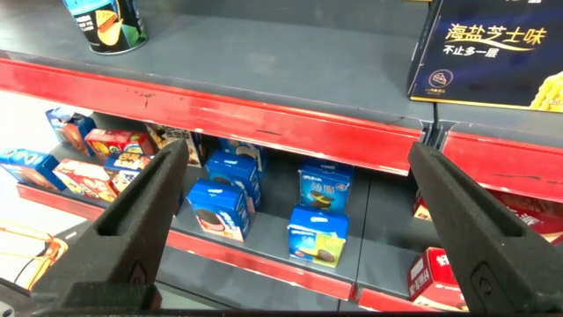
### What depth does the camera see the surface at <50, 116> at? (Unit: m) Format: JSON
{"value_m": 0.744}

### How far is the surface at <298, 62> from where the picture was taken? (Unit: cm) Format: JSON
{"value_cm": 29.1}

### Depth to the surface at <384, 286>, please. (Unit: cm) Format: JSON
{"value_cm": 52.8}

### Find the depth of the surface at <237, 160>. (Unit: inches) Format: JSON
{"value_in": 23.7}

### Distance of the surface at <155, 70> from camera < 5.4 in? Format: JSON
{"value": false}

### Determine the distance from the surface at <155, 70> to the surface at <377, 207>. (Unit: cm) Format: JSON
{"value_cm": 51.9}

